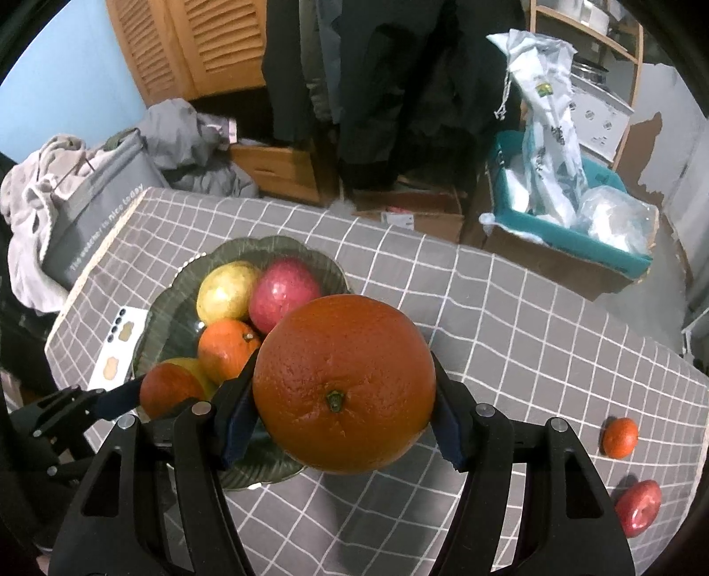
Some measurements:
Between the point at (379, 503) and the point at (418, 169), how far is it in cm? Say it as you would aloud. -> seventy-nine centimetres
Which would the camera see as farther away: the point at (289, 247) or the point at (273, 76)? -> the point at (273, 76)
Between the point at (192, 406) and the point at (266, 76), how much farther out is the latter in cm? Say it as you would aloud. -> thirty-six centimetres
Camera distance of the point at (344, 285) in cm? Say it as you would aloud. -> twenty-three centimetres
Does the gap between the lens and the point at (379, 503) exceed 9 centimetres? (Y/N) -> Y
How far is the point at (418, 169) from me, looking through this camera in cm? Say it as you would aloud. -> seventy-three centimetres
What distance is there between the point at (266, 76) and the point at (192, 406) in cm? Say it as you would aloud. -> sixty centimetres
